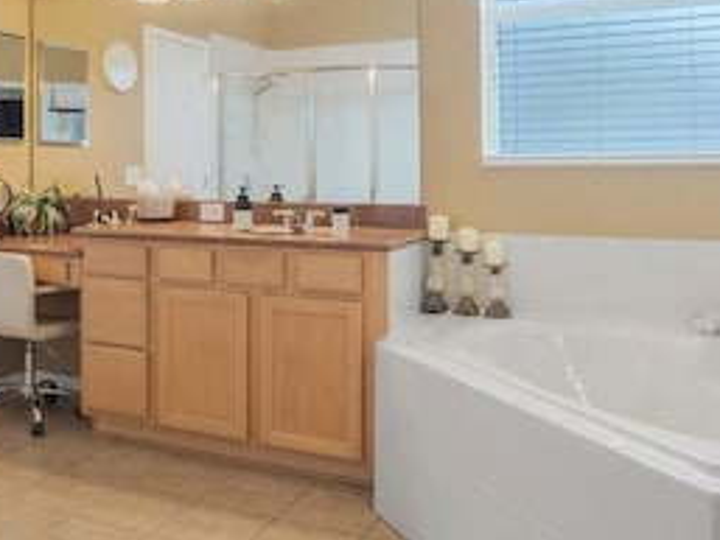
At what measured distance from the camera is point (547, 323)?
307cm

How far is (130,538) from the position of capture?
248 cm

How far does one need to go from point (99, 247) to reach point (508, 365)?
164cm

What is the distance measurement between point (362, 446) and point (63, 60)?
245 cm

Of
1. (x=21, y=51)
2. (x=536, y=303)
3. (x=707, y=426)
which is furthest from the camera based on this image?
(x=21, y=51)

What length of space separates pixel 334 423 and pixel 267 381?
0.95ft

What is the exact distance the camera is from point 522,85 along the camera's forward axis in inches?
128

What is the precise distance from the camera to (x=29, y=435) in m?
3.32

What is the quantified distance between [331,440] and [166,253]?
3.10 ft

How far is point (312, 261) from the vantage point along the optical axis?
2.88 m

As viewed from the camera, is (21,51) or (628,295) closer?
(628,295)

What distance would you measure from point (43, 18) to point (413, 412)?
278 cm

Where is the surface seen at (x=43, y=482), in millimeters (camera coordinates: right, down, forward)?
(-1172, 780, 2850)

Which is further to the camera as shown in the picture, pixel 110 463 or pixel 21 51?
pixel 21 51

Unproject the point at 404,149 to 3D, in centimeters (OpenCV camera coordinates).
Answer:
(16, -50, 331)

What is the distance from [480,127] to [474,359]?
3.42ft

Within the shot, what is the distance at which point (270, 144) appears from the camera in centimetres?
344

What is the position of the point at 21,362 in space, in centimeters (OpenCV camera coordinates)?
(-175, 48, 393)

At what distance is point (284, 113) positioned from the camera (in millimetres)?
3405

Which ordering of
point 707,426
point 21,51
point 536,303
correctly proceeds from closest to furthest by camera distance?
point 707,426 → point 536,303 → point 21,51

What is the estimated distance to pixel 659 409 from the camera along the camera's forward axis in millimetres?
2818

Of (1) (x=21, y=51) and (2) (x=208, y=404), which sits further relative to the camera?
(1) (x=21, y=51)

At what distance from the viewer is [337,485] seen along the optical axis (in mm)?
3017
